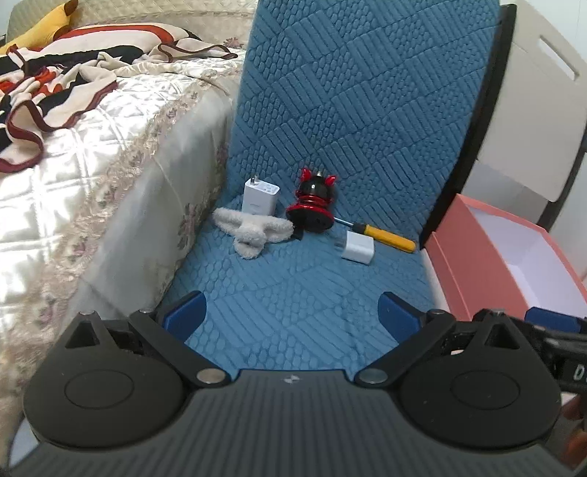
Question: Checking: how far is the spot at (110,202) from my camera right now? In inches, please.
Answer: About 7.4 in.

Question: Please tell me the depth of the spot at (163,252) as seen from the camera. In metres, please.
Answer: About 0.270 m.

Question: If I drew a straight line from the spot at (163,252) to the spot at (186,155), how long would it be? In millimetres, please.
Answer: About 121 mm.

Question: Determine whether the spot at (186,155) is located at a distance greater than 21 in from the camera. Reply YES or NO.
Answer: NO.

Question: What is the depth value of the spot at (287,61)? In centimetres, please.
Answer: About 33.7 cm.

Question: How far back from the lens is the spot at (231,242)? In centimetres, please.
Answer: About 38.3 cm.

